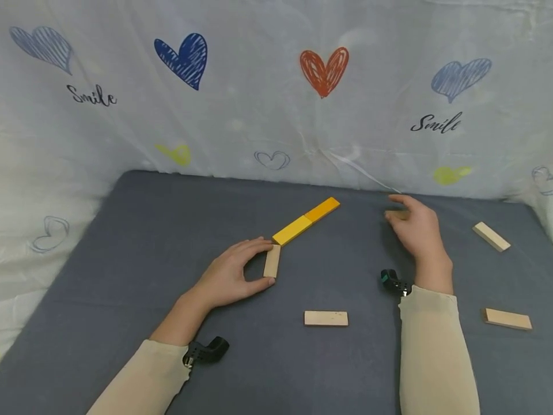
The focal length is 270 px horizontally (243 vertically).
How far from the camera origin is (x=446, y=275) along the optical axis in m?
0.429

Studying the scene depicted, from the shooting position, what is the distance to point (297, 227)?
1.899 ft

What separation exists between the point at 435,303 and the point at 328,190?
35.1 centimetres

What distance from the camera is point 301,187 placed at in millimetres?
662

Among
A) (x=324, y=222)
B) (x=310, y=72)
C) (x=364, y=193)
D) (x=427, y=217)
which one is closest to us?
(x=310, y=72)

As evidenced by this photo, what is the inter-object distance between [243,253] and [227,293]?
0.265 feet

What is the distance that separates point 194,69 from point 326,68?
19.5cm

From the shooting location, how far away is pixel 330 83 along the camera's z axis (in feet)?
1.371

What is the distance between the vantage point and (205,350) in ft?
1.407

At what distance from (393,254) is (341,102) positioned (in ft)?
1.135

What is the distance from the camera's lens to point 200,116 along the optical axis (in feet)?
1.658

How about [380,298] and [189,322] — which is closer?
[189,322]

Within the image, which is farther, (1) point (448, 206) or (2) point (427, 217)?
(1) point (448, 206)

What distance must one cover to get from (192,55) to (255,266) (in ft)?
1.276

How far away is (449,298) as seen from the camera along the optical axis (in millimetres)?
401

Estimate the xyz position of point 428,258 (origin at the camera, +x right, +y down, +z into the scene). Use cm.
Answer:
(25.0, 9.4, 43.3)

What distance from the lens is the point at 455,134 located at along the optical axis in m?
0.471

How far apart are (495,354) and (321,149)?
48.9 centimetres

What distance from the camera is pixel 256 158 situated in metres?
0.606

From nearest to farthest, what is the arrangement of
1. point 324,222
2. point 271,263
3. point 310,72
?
point 310,72 < point 271,263 < point 324,222

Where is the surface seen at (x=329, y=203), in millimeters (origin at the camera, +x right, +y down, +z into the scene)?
(122, -11, 616)

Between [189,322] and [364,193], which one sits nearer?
[189,322]

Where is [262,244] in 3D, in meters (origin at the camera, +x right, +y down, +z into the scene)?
(-0.027, 0.080, 0.534)
